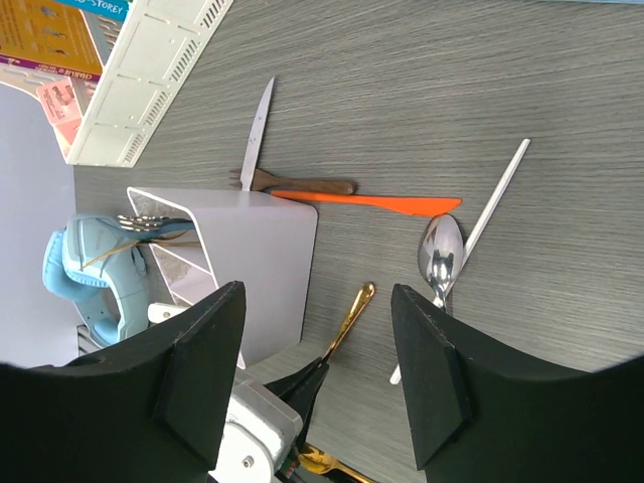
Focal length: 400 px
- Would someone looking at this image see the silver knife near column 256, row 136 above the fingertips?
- Yes
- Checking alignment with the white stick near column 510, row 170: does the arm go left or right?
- Right
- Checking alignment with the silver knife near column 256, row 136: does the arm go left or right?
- Left
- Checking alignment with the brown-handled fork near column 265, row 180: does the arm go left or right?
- Left
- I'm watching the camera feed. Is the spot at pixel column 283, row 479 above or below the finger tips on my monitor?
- Below
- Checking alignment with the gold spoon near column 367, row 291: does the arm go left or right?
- Right
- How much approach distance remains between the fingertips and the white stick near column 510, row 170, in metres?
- Around 0.117 m
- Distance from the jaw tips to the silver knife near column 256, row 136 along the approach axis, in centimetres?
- Around 25.6 cm
